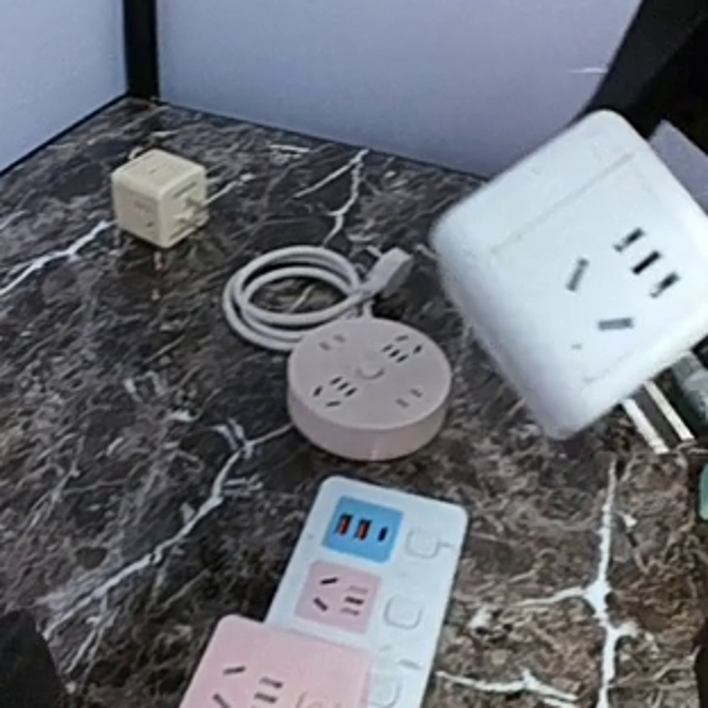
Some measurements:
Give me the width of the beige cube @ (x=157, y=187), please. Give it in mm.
74 millimeters
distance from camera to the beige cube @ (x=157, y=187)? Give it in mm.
590 millimeters
